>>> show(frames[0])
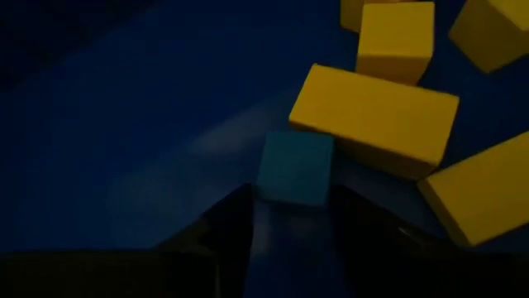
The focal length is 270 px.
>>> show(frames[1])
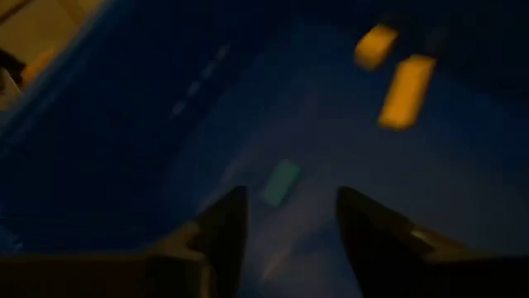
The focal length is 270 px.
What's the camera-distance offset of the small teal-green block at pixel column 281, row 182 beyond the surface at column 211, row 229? 27.2 cm.
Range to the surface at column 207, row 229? 6.8 cm.
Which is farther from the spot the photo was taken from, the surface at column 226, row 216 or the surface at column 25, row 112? The surface at column 25, row 112.
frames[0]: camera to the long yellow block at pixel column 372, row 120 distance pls 9.7 cm.
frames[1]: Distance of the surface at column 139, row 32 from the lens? 25.3 cm.
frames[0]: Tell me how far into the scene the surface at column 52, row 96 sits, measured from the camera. 17.7 cm.
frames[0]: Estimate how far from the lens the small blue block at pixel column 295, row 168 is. 10.5 cm.
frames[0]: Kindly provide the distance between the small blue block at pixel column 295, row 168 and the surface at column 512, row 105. 10.5 cm.
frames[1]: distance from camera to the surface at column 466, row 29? 26.1 cm.
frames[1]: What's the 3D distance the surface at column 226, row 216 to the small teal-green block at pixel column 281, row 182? 26.0 cm.
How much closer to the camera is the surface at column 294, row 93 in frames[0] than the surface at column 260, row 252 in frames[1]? 17.6 cm.
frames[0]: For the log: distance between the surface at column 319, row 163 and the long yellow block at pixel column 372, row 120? 2.5 cm.
